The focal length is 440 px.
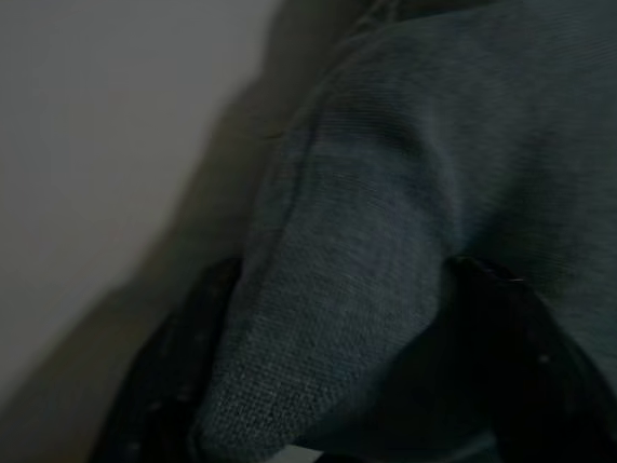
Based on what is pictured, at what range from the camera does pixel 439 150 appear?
9.7cm

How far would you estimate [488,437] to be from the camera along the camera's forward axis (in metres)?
0.10

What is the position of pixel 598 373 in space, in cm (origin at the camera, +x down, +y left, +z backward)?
(2.4, -4.8, -7.2)

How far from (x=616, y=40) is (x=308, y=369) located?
114mm

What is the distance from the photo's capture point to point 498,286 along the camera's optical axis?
0.09 m

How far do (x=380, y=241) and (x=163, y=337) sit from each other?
4.5 cm

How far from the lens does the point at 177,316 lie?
7.8 centimetres

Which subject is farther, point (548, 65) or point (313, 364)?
point (548, 65)

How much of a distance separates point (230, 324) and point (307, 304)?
0.01m

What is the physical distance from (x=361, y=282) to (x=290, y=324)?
0.02 m

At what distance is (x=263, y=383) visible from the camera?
7.3cm

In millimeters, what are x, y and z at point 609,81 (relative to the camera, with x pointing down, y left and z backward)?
(-38, -77, -108)

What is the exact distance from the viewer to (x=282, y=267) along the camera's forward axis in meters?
0.08

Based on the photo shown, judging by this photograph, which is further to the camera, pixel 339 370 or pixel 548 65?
pixel 548 65

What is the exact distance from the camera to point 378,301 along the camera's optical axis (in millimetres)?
85

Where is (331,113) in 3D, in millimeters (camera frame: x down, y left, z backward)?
(-27, -5, -99)

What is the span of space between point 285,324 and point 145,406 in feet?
0.08

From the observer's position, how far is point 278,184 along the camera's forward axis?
9.4 centimetres

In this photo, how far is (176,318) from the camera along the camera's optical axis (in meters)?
0.08

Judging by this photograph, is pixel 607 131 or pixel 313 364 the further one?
pixel 607 131

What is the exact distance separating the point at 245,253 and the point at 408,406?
0.147ft
